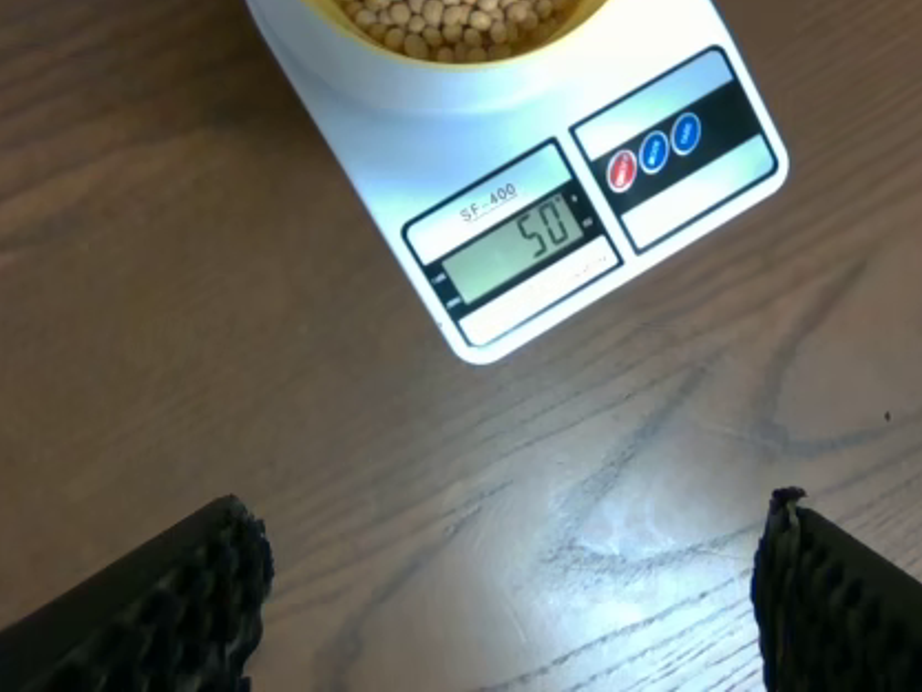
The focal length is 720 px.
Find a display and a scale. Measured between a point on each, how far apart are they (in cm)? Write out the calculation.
Display: at (540, 231), depth ≈ 27.1 cm
Scale: at (545, 171), depth ≈ 26.8 cm
Offset in the image plane ≈ 2.2 cm
Depth offset = 27.1 - 26.8 = 0.3 cm
Straight-line distance = √(offset in the image plane² + depth offset²) = √(2.2² + 0.3²) = 2.2 cm
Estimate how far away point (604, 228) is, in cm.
27.4
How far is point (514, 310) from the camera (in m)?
0.272
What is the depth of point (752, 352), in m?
0.297
